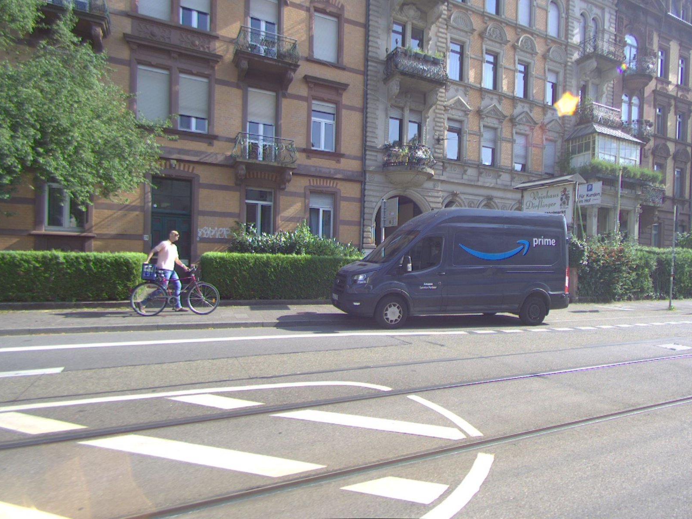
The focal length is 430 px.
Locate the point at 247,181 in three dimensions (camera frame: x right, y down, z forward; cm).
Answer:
(-375, -287, 1664)

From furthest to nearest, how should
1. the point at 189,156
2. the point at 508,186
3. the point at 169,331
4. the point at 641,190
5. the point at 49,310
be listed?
the point at 641,190, the point at 508,186, the point at 189,156, the point at 49,310, the point at 169,331

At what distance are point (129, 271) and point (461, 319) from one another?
759 cm

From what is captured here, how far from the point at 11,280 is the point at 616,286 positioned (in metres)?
19.2

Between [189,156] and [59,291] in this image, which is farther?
[189,156]

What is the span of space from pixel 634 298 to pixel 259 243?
15.1m

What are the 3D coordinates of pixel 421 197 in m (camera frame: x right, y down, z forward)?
(3.50, -2.79, 19.58)

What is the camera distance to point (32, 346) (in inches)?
261

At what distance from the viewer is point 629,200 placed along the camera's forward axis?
2301cm

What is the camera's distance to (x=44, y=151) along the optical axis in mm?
9309

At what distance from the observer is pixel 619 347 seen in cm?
735

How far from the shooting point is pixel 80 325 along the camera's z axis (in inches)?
320

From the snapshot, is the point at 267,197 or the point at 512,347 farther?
the point at 267,197

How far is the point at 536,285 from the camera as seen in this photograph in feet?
33.2

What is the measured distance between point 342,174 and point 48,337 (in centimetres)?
1266

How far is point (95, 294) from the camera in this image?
10.3 metres

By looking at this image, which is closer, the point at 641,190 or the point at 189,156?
the point at 189,156

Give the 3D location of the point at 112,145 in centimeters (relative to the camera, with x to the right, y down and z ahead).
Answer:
(-575, -271, 1099)

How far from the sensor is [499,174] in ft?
71.1

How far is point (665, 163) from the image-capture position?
27.5 m

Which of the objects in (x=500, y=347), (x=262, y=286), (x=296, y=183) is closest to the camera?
(x=500, y=347)

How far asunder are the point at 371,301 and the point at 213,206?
31.1 ft

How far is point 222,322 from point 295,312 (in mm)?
1949
